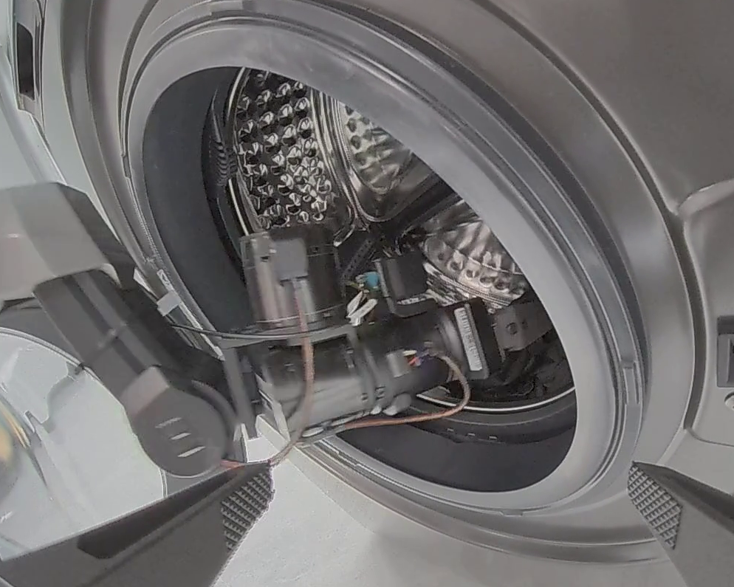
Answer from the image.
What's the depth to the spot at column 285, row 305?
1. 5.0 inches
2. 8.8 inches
2
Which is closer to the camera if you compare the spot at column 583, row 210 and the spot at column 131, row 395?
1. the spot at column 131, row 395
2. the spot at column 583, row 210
2
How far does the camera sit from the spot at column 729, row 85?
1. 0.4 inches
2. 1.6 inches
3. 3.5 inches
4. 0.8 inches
2
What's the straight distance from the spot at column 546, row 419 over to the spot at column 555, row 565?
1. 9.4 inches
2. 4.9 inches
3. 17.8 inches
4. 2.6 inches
2
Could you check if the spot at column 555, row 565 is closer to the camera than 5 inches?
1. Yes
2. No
2
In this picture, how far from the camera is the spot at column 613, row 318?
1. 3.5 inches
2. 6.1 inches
1
